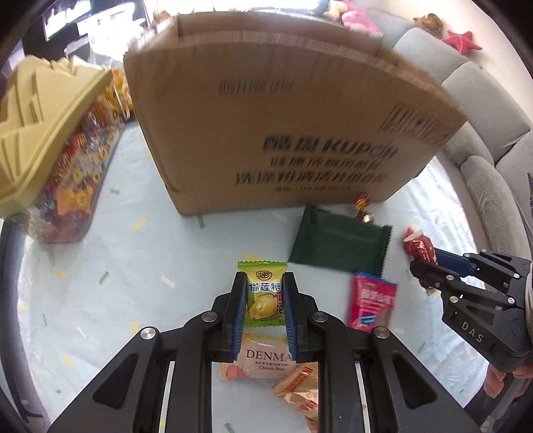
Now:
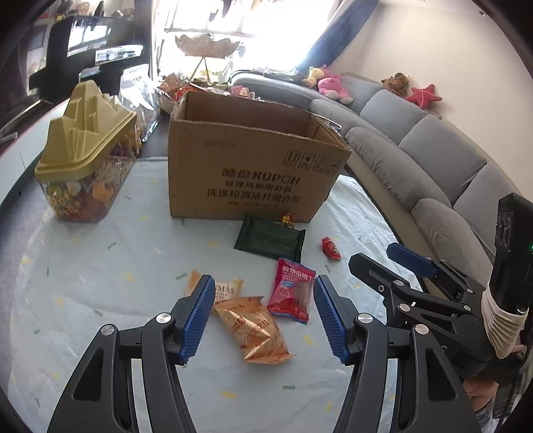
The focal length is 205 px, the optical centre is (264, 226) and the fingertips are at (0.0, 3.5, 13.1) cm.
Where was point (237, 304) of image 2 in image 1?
[298, 374]
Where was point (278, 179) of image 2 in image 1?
[366, 151]
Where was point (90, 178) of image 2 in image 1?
[50, 187]
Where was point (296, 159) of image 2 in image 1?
[403, 121]
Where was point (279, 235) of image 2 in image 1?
[356, 237]
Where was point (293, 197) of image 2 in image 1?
[379, 175]
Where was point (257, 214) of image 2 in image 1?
[320, 202]
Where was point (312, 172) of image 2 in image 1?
[416, 142]
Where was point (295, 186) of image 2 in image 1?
[387, 161]
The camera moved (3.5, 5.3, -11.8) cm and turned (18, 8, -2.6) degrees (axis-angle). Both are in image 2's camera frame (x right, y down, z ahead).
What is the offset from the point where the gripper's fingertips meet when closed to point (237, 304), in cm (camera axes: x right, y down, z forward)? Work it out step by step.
Same point in image 1: (298, 374)
Lens distortion: too large to triangulate
Depth by eye ≈ 19.3 cm
Right of the camera ≈ -2.7 cm
Down from the camera ≈ 7.8 cm
Offset = (right, down, depth) - fingertips = (-2.7, 7.8, 19.3) - (0.0, 3.5, 13.1) = (-2.7, 4.3, 6.2) cm
Would the fingertips close on that exact spot? no
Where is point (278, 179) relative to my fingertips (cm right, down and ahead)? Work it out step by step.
Same point in image 1: (366, 151)
Lens distortion: too large to triangulate
Depth by eye ≈ 25.8 cm
Right of the camera ≈ 1.9 cm
Down from the camera ≈ -6.1 cm
Offset = (right, down, depth) - fingertips = (1.9, -6.1, 25.8) - (0.0, 3.5, 13.1) = (1.9, -9.6, 12.7) cm
Would the fingertips close on that exact spot? no
